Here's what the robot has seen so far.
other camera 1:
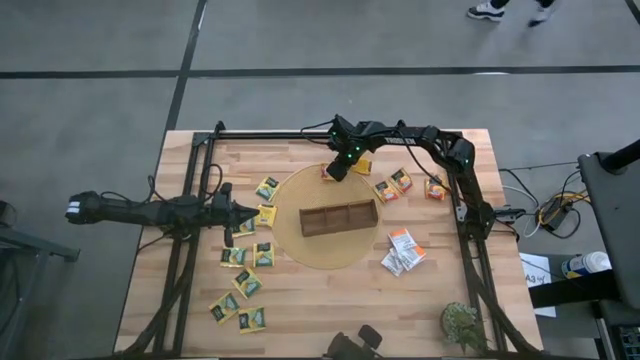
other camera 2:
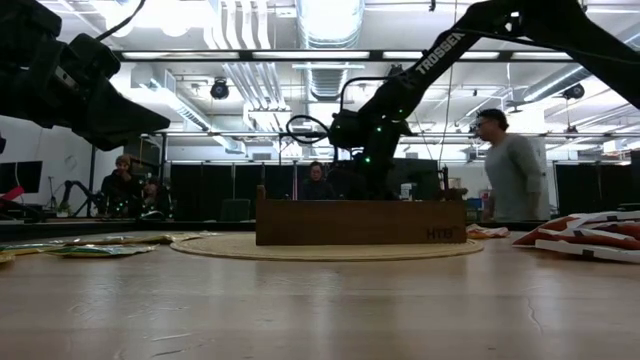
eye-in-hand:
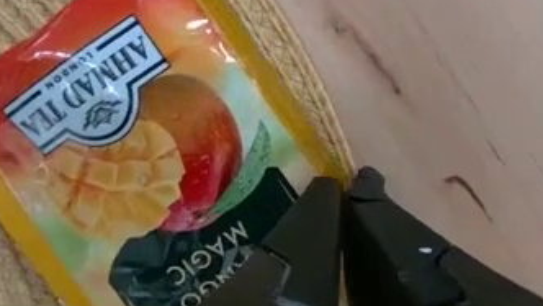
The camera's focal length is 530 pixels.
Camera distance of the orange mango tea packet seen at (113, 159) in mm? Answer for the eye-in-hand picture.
111

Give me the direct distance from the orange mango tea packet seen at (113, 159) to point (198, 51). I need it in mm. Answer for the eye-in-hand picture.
28

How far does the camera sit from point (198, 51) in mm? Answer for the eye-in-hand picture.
106

